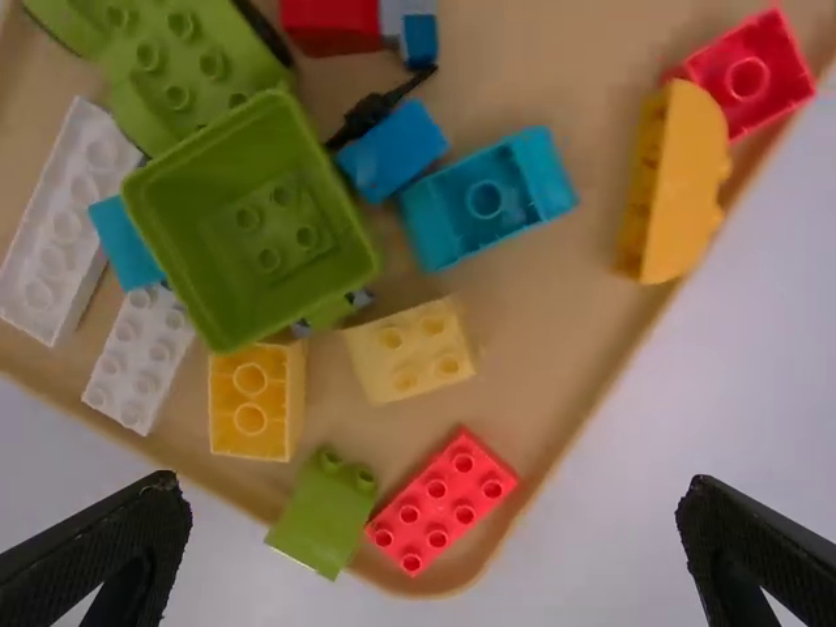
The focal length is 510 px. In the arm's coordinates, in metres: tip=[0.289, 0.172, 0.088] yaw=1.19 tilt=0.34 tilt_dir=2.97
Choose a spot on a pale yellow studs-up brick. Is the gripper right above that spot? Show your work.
Pale yellow studs-up brick: at (409, 352)
Where the gripper would land: (450, 378)
Offset right in the picture ~ -0.016 m
Offset up in the picture ~ 0.010 m
Picture right, in the arm's axes = (cos(yaw), sin(yaw)) = (cos(1.19), sin(1.19)) = (0.372, 0.928)
Picture up, in the arm's axes = (-sin(yaw), cos(yaw)) = (-0.928, 0.372)
Move = offset right * picture right + offset up * picture up = -0.016 * (0.372, 0.928) + 0.010 * (-0.928, 0.372) = (-0.015, -0.011) m
New position = tip + move = (0.289, 0.172) + (-0.015, -0.011) = (0.274, 0.161) m
Length of the move = sqrt((-0.015)**2 + (-0.011)**2) = 0.019 m
Lined up (within 0.02 m)? 0.019 < 0.02, so yes
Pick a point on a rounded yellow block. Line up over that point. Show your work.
Rounded yellow block: at (685, 183)
Where the gripper would land: (450, 378)
Offset right in the picture ~ 0.075 m
Offset up in the picture ~ 0.068 m
Picture right, in the arm's axes = (cos(yaw), sin(yaw)) = (cos(1.19), sin(1.19)) = (0.372, 0.928)
Picture up, in the arm's axes = (-sin(yaw), cos(yaw)) = (-0.928, 0.372)
Move = offset right * picture right + offset up * picture up = 0.075 * (0.372, 0.928) + 0.068 * (-0.928, 0.372) = (-0.035, 0.095) m
New position = tip + move = (0.289, 0.172) + (-0.035, 0.095) = (0.254, 0.267) m
Length of the move = sqrt((-0.035)**2 + 0.095**2) = 0.101 m
Lined up to begin with (within 0.02 m)? 0.101 >= 0.02, so no
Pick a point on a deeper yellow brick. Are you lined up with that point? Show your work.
Deeper yellow brick: at (257, 399)
Where the gripper would land: (450, 378)
Offset right in the picture ~ -0.076 m
Offset up in the picture ~ -0.010 m
Picture right, in the arm's axes = (cos(yaw), sin(yaw)) = (cos(1.19), sin(1.19)) = (0.372, 0.928)
Picture up, in the arm's axes = (-sin(yaw), cos(yaw)) = (-0.928, 0.372)
Move = offset right * picture right + offset up * picture up = -0.076 * (0.372, 0.928) + (-0.010) * (-0.928, 0.372) = (-0.019, -0.074) m
New position = tip + move = (0.289, 0.172) + (-0.019, -0.074) = (0.270, 0.098) m
Length of the move = sqrt((-0.019)**2 + (-0.074)**2) = 0.076 m
Lined up (within 0.02 m)? 0.076 >= 0.02, so no
